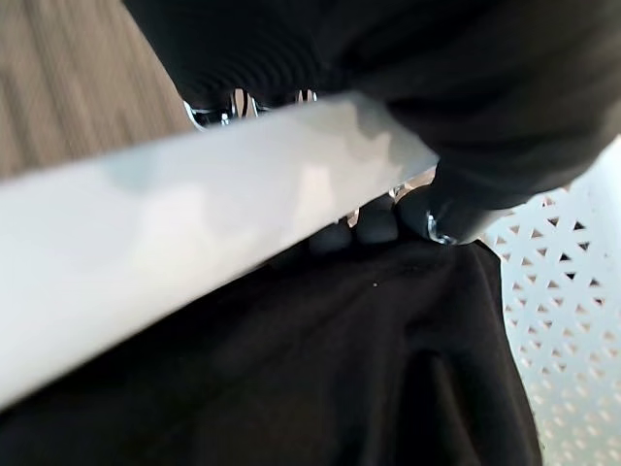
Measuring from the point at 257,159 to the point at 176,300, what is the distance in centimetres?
3.9

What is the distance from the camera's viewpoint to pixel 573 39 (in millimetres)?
44

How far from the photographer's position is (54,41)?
607 millimetres

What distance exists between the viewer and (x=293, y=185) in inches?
3.13

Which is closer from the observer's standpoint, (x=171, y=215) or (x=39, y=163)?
(x=171, y=215)

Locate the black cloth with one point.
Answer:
(292, 369)

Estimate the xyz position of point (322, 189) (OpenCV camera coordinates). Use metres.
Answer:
(0.001, -0.017, 0.085)

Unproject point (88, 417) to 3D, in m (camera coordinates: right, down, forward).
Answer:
(-0.054, 0.040, 0.071)

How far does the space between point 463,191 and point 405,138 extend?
0.02 meters

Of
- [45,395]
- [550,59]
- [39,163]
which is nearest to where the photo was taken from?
[550,59]

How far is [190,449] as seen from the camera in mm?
77

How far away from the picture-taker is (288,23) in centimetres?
5.3

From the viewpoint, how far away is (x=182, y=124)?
76.8 cm

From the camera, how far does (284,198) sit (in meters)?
0.08

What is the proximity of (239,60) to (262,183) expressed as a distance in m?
0.03

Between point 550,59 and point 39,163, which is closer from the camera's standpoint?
point 550,59

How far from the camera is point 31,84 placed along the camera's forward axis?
56.3cm

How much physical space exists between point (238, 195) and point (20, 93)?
758 millimetres
